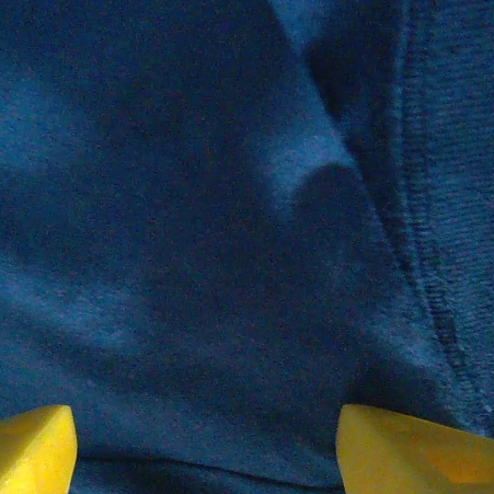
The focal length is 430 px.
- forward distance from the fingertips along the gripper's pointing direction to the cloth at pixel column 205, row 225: 1 centimetre.
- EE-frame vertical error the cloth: Up by 4 centimetres.
